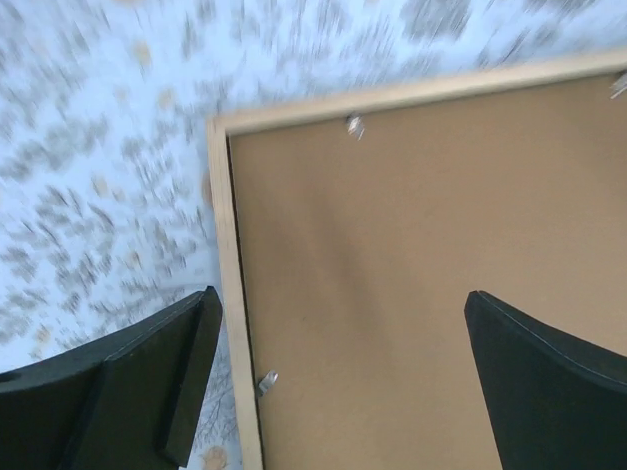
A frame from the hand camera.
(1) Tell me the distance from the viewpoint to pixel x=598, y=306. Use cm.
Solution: 28.4
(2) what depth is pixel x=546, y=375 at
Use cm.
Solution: 8.4
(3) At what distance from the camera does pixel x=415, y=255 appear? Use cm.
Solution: 31.4
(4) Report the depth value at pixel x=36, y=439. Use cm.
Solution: 6.5
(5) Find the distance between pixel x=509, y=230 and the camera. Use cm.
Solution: 30.3
